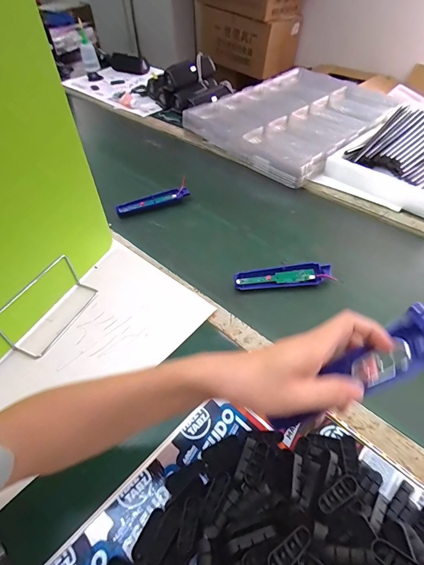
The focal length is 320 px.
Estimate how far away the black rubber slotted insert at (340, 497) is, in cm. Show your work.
Edges: (320, 511), (355, 479)
Real span ≈ 4.8 cm
Apparent span = sqrt((355 - 320)^2 + (511 - 479)^2) = 47 px
Distance from the camera = focal length * real span / apparent span = 320 * 4.8 / 47 = 32.7 cm
